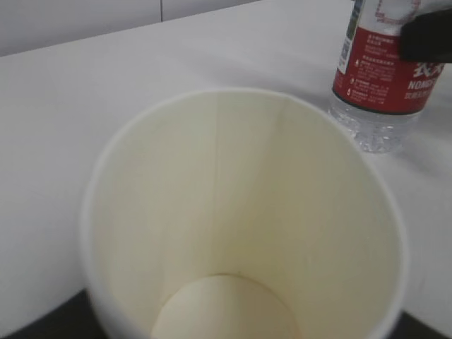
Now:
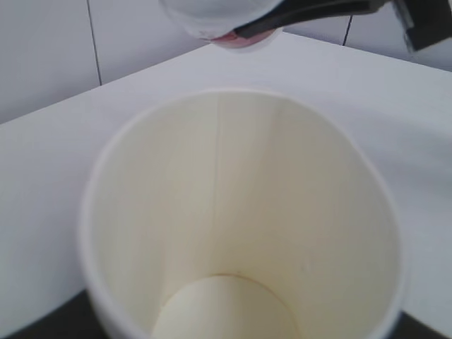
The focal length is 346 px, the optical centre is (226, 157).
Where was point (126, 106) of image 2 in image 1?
[183, 38]
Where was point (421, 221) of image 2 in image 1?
[450, 145]
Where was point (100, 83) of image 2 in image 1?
[161, 20]
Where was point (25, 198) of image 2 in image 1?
[100, 90]
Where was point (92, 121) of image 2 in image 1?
[154, 46]
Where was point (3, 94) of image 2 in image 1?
[82, 14]
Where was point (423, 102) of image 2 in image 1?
out of view
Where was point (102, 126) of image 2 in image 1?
[162, 50]
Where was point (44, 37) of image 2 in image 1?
out of view
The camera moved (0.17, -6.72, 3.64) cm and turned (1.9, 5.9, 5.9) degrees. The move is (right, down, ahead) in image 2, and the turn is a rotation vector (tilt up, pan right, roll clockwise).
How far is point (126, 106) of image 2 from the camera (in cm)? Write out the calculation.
In image 1: (183, 38)
Lens distortion: small
With the camera's turn undone = (183, 38) rotated by (-1.9, -5.9, -5.9) degrees = (135, 55)
Parallax in y = 55 − 106 = -51 px
Pixels from centre = 55 − 157 = -102 px
Depth = (focal length × move down − pixels from centre × move ahead) ÷ parallax = (346 × (-6.72) − (-102) × 3.64) ÷ (-51) = (-2325.12 − (-371.28)) ÷ (-51) = -1953.84 ÷ (-51) = 38.3 cm
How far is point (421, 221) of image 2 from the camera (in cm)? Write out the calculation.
In image 1: (450, 145)
Lens distortion: small
With the camera's turn undone = (450, 145) rotated by (-1.9, -5.9, -5.9) degrees = (401, 137)
Parallax in y = 137 − 221 = -84 px
Pixels from centre = 137 − 157 = -20 px
Depth = (focal length × move down − pixels from centre × move ahead) ÷ parallax = (346 × (-6.72) − (-20) × 3.64) ÷ (-84) = (-2325.12 − (-72.8)) ÷ (-84) = -2252.32 ÷ (-84) = 26.8 cm
